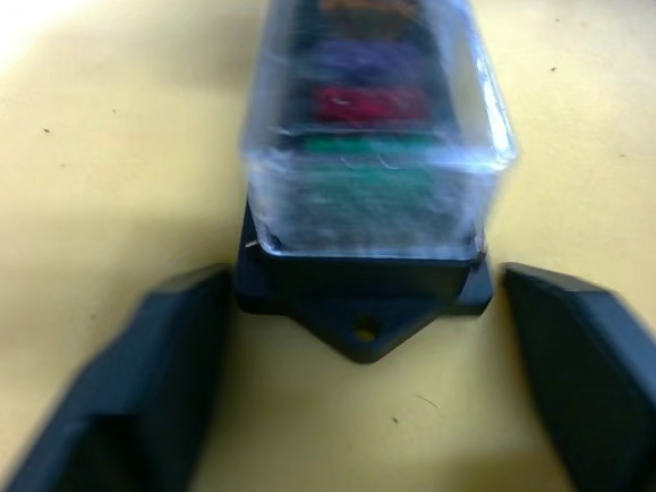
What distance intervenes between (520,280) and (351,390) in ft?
0.136

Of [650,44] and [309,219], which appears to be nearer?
[309,219]

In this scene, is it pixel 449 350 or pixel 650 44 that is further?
pixel 650 44

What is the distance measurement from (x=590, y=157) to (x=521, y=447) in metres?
0.093

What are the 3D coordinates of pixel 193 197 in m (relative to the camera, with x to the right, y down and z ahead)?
(-0.036, -0.013, 0.118)

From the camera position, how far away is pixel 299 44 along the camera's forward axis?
0.309ft

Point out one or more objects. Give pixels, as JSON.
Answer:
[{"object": "clear cover", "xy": [376, 121]}]

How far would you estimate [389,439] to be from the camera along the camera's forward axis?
0.281 ft

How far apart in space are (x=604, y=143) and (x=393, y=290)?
97 millimetres

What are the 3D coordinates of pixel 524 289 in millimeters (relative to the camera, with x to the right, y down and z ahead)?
(40, 9, 90)

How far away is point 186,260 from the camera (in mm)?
107

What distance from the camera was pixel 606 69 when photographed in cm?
16.5

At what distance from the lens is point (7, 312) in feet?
0.323

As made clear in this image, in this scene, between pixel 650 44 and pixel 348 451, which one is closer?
pixel 348 451

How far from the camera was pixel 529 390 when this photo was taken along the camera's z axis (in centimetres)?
9.2

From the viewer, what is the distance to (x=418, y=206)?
78mm

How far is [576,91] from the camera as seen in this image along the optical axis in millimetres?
155

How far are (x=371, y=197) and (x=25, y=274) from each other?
86 mm
